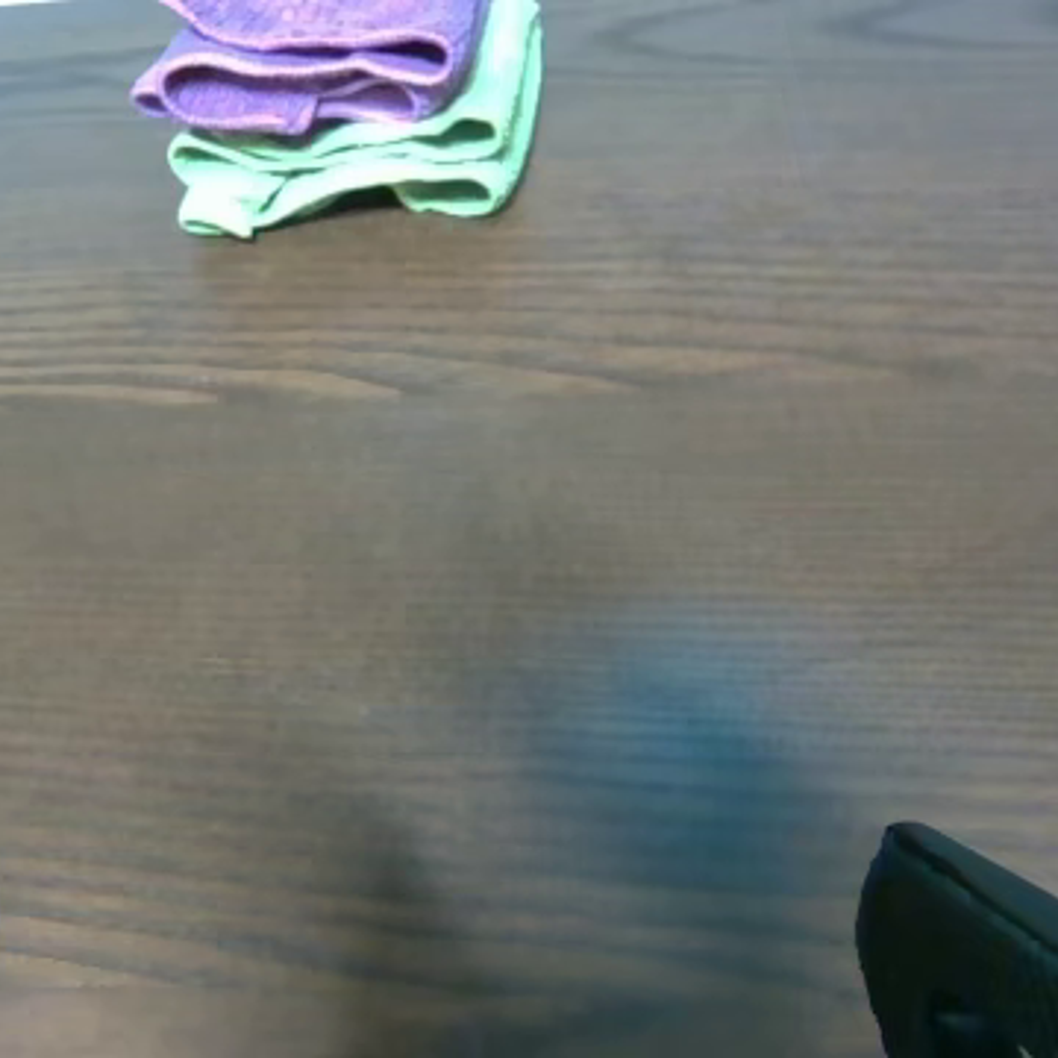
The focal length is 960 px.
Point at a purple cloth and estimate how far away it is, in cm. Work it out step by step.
Location: (277, 63)
Edge pixels: (154, 67), (468, 67)
Apparent span = 468 - 154 = 314 px
Real span: about 11.4 cm
Distance = focal length * real span / apparent span = 960 * 11.4 / 314 = 34.9 cm
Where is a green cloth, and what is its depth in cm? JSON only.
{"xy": [448, 160], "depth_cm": 36.1}
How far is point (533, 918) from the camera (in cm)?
20.5
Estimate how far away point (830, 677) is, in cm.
23.4
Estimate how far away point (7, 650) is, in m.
0.261
